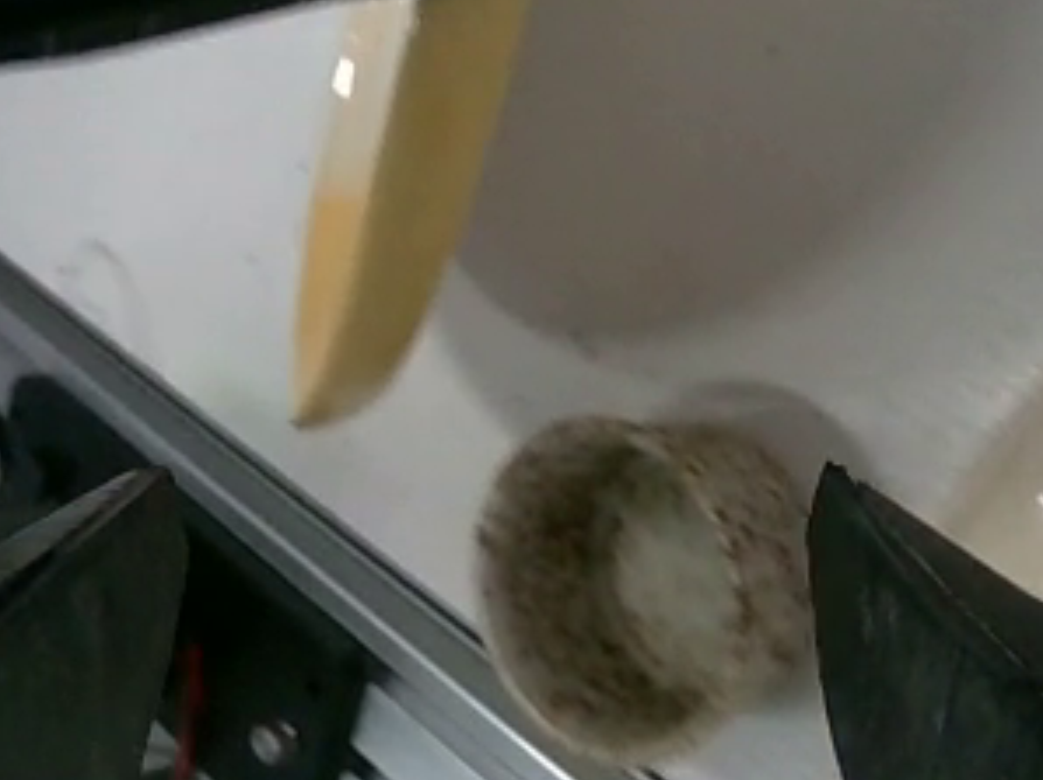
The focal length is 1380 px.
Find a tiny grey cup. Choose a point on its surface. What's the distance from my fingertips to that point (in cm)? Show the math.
Where the fingertips would meet: at (488, 514), depth ≈ 14.9 cm
Tiny grey cup: at (645, 610), depth ≈ 32.0 cm
Ahead = object depth − fingertip depth = 32.0 − 14.9 = 17.1 cm
Right of the fingertips ≈ 3.0 cm
Down from the fingertips ≈ 4.4 cm
Straight-line distance = √(ahead² + right² + down²) = √(17.1² + 3.0² + 4.4²) = 17.9 cm
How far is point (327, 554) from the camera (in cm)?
40.3
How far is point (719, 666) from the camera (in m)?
0.303
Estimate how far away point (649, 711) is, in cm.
30.0
